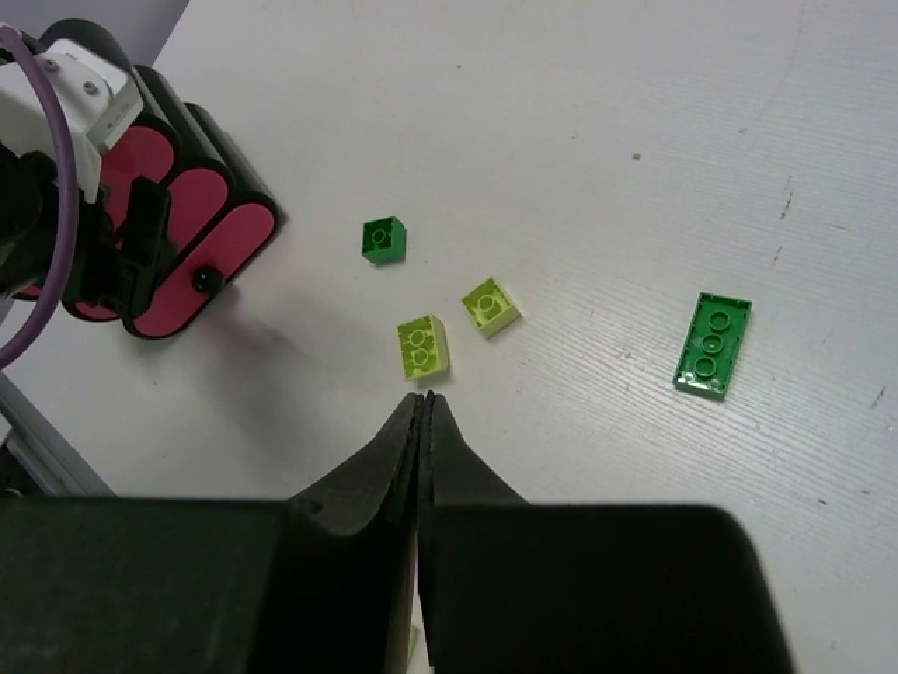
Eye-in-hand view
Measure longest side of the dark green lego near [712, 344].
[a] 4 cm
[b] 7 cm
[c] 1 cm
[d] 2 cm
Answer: b
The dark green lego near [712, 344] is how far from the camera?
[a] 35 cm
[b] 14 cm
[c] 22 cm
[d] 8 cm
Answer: a
